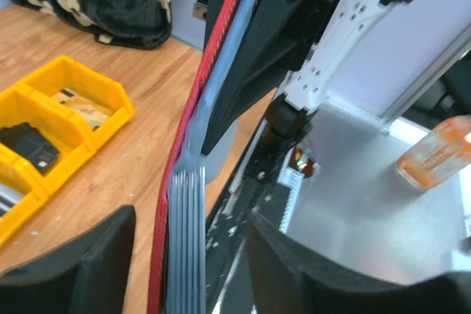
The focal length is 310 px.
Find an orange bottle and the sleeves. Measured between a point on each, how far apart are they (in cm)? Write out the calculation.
Orange bottle: at (447, 148), depth ≈ 62.2 cm
Sleeves: at (187, 238), depth ≈ 13.3 cm
Offset in the image plane ≈ 52.5 cm
Depth offset = 62.2 - 13.3 = 48.9 cm
Distance = √(offset in the image plane² + depth offset²) = √(52.5² + 48.9²) = 71.7 cm
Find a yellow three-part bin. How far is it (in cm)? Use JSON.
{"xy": [14, 220], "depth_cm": 45.2}
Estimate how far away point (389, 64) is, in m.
0.74
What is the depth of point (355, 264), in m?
0.57
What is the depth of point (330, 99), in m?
0.84
